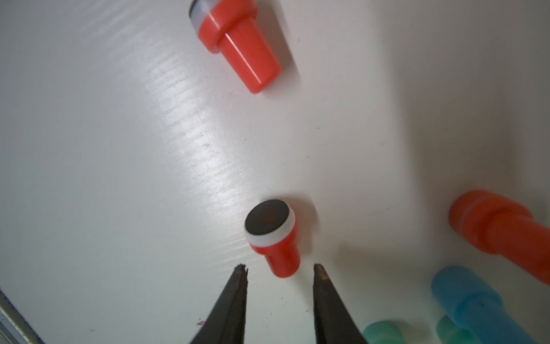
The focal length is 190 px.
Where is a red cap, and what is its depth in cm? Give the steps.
Position in the image: (228, 31)
Endpoints: (212, 52), (261, 32)
Span in pixels = sqrt((261 - 212)**2 + (52 - 32)**2) = 53 px
Real span ~ 2.3 cm
Depth = focal length * real span / span in pixels = 190 * 2.3 / 53 = 8.2 cm
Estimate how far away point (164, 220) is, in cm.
11.7
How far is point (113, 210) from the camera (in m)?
0.118
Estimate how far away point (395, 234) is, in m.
0.112
